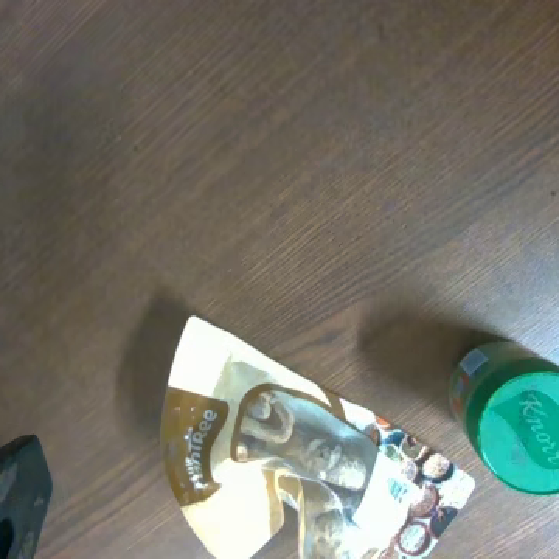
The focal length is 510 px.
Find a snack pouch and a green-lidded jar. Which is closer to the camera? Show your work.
Snack pouch: at (269, 443), depth ≈ 31.4 cm
Green-lidded jar: at (525, 409), depth ≈ 25.4 cm
Compare the depths: 25.4 < 31.4
Closer to the camera: green-lidded jar
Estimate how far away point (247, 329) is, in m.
0.348
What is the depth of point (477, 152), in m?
0.328
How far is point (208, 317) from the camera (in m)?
0.350
